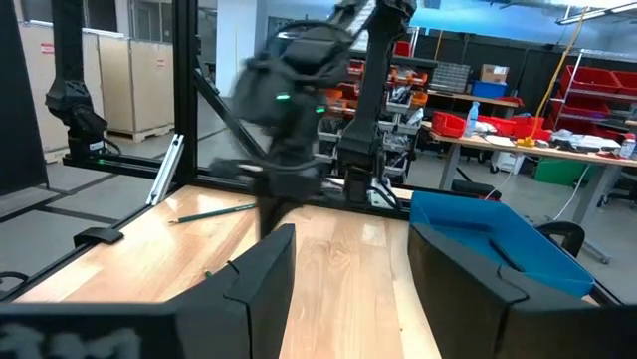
Give me the depth of the surface at column 248, row 258. [centimetres] Leave out the unit.
7.8

Work out how far the surface at column 533, row 190 is from the camera's viewpoint. [centimetres] Leave out the unit.
344.8

what is distance of the surface at column 373, row 265 to the camera
[centimetres] Leave out the unit.
48.1

how far apart the surface at column 176, row 149 and the surface at column 152, row 117
[centimetres] Leave out the unit.
341.6

